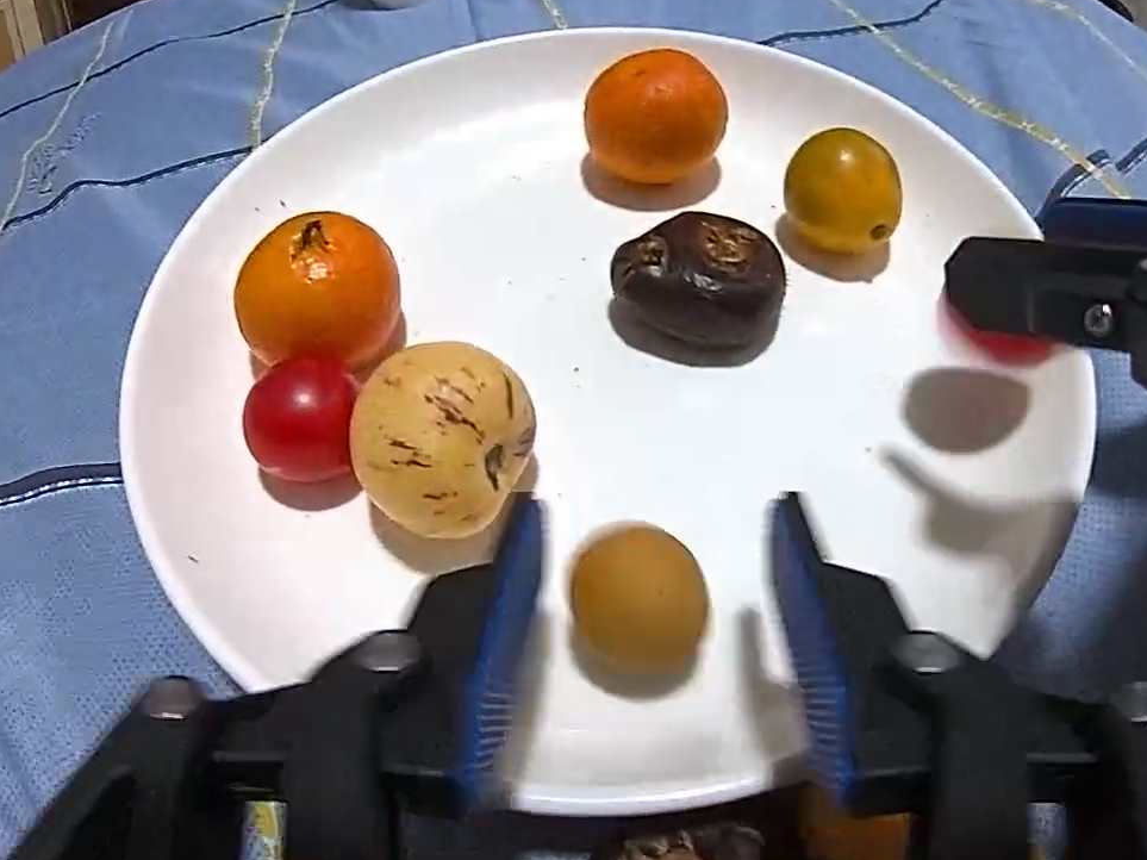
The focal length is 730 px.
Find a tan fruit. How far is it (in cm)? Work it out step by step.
Pixel: (639, 596)
Opposite edges: (569, 598), (708, 598)
Size in the image = 708 − 569 = 139 px
Actual size ≈ 2.1 cm
Depth = focal length × actual size ÷ size in the image = 730 × 2.1 ÷ 139 = 11.0 cm
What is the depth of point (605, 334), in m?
0.203
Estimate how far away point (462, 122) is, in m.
0.252
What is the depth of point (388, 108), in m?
0.241
